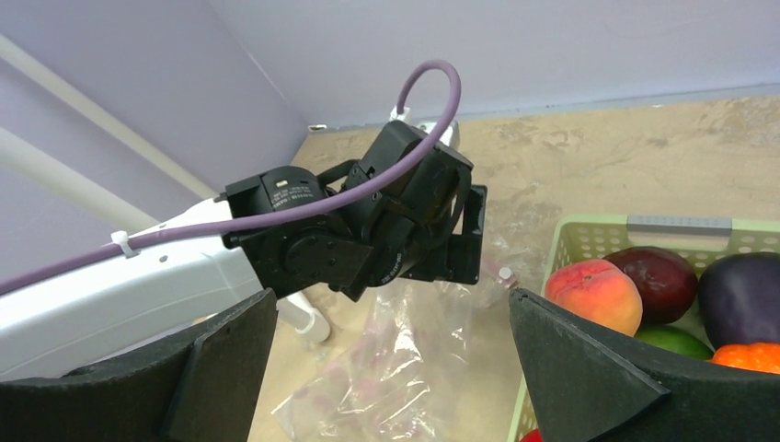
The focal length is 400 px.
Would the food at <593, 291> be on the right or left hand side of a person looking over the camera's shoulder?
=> right
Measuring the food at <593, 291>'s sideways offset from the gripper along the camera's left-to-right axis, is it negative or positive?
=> positive
